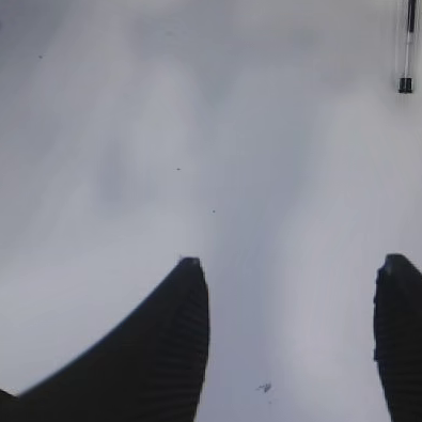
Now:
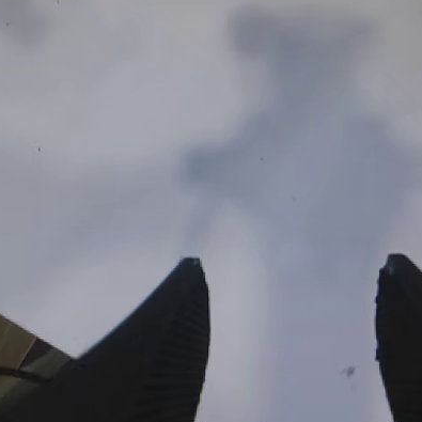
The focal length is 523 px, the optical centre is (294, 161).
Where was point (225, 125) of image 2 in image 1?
[141, 123]
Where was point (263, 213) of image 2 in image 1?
[184, 226]
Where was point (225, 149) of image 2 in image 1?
[141, 151]
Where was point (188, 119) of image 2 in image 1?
[96, 113]
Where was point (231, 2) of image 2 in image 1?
out of view
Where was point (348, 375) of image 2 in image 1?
[265, 392]
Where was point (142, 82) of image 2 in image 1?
[38, 64]
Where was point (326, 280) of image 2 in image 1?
[250, 299]
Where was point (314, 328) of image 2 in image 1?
[236, 347]
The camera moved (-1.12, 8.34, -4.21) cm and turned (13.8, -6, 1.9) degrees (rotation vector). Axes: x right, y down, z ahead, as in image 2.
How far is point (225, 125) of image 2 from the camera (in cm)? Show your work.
Same point in image 1: (141, 123)
Lens distortion: small
Corrected for the turn = (141, 123) rotated by (-13.8, 6, -1.9) degrees = (199, 254)
Parallax in y = 254 - 125 = 129 px
Pixels from centre = 254 - 161 = 93 px
Depth = (focal length · move down - pixels from centre · move ahead) / parallax = (523 · 8.34 - 93 · (-4.21)) / 129 = (4361.82 - (-391.53)) / 129 = 4753.35 / 129 = 36.8 cm
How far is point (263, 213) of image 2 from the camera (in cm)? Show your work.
Same point in image 1: (184, 226)
Lens distortion: small
Corrected for the turn = (184, 226) rotated by (-13.8, 6, -1.9) degrees = (240, 361)
Parallax in y = 361 - 213 = 148 px
Pixels from centre = 361 - 161 = 200 px
Depth = (focal length · move down - pixels from centre · move ahead) / parallax = (523 · 8.34 - 200 · (-4.21)) / 148 = (4361.82 - (-842)) / 148 = 5203.82 / 148 = 35.2 cm
